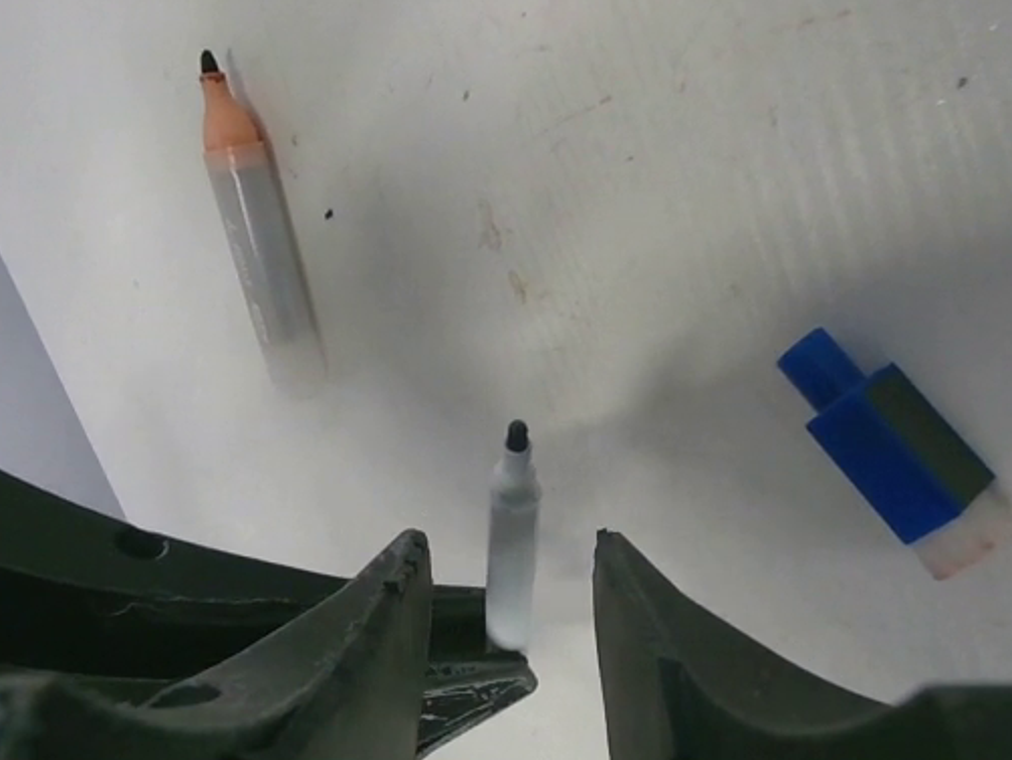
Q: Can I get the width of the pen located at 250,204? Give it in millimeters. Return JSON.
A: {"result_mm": 20}
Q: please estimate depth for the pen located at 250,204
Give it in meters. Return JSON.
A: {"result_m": 0.229}
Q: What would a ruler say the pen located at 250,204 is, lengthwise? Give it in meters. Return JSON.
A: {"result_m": 0.100}
